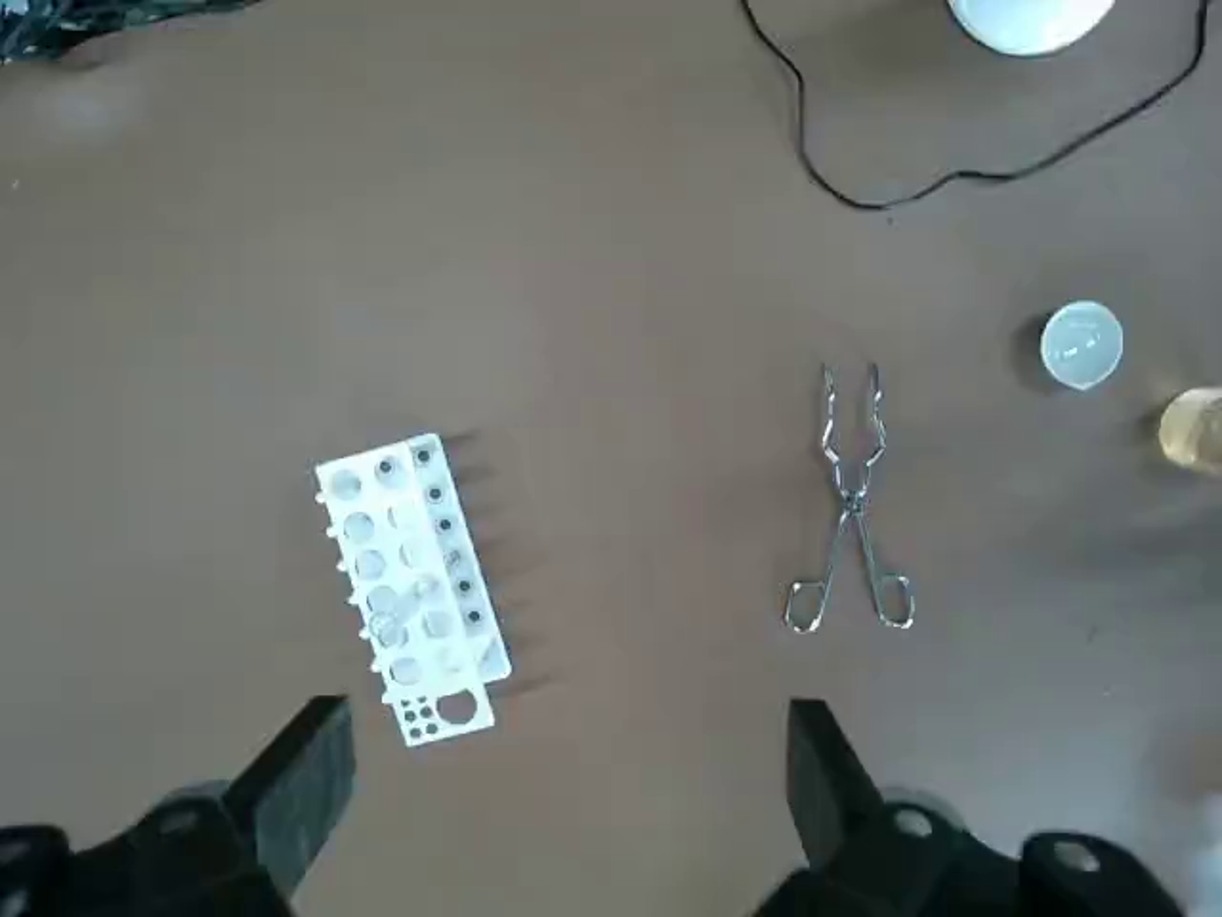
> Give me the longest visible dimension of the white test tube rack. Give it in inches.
About 8.8 in, I think.
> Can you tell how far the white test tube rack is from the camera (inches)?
Around 21.3 in.
